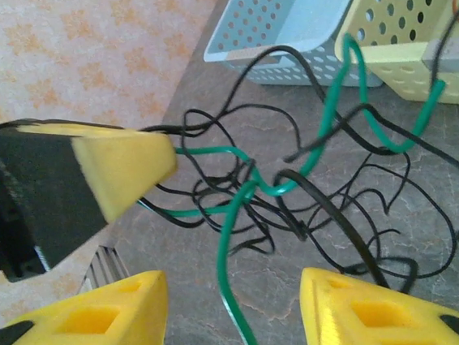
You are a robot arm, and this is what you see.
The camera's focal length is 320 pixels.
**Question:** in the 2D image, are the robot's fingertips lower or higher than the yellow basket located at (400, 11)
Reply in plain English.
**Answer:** In the 2D image, the robot's fingertips appear lower than the yellow basket located at (400, 11).

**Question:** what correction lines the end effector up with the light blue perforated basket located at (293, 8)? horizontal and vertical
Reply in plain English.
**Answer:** Lining the jaws up with the light blue perforated basket located at (293, 8) requires a translation of 8.3 cm to the right and 7.5 cm up.

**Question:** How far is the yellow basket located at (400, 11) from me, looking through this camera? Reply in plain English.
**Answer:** The depth of the yellow basket located at (400, 11) is 22.8 cm.

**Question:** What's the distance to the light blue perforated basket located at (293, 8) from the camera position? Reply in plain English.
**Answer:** The light blue perforated basket located at (293, 8) sits 42.1 cm from the camera.

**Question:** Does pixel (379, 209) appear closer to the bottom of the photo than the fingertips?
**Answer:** No.

